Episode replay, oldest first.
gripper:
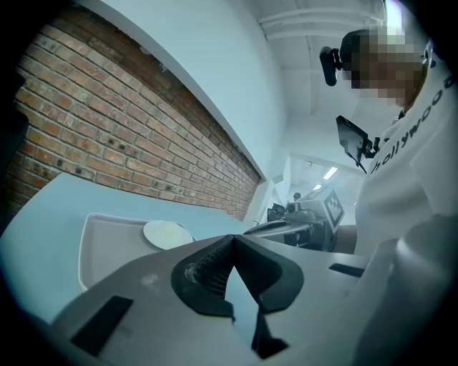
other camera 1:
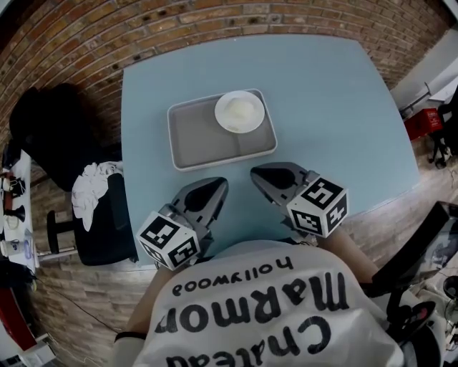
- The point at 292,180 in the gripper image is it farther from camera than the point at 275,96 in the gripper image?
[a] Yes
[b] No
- [a]
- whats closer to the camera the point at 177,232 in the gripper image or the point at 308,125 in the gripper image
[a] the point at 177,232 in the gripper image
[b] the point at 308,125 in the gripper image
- [a]
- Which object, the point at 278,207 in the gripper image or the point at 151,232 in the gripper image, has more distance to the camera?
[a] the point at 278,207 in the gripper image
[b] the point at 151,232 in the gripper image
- [a]
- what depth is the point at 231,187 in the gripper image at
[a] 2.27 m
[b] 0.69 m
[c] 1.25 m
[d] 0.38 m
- [c]
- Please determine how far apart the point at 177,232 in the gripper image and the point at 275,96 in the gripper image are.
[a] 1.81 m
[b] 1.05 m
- [a]
